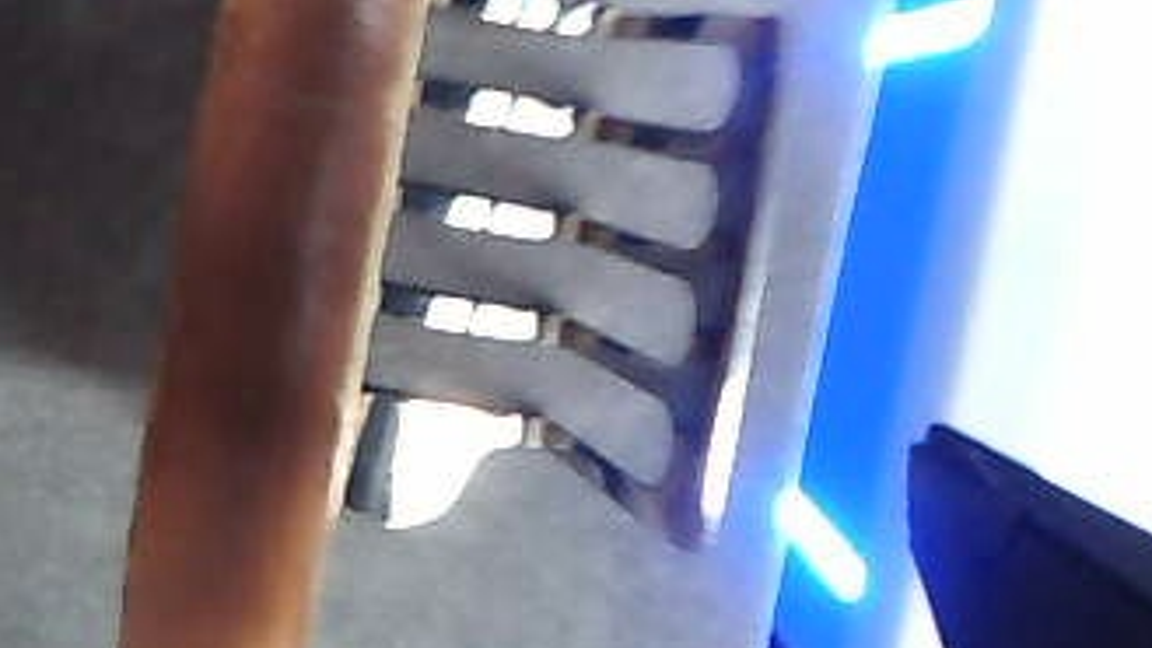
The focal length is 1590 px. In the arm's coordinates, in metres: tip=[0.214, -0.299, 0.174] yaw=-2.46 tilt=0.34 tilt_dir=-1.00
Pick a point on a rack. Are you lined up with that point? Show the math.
Rack: at (579, 239)
Spot straight below the gripper: (352, 311)
Error right in the picture: about 0.042 m
Error up in the picture: about 0.012 m
Picture right, in the arm's axes = (cos(yaw), sin(yaw)) = (cos(-2.46), sin(-2.46)) = (-0.777, -0.630)
Picture up, in the arm's axes = (-sin(yaw), cos(yaw)) = (0.630, -0.777)
Move = error right * picture right + error up * picture up = 0.042 * (-0.777, -0.630) + 0.012 * (0.630, -0.777) = (-0.025, -0.036) m
New position = tip + move = (0.214, -0.299) + (-0.025, -0.036) = (0.189, -0.335) m
Length of the move = sqrt((-0.025)^2 + (-0.036)^2) = 0.044 m
Lined up (within 0.02 m)? 0.044 >= 0.02, so no
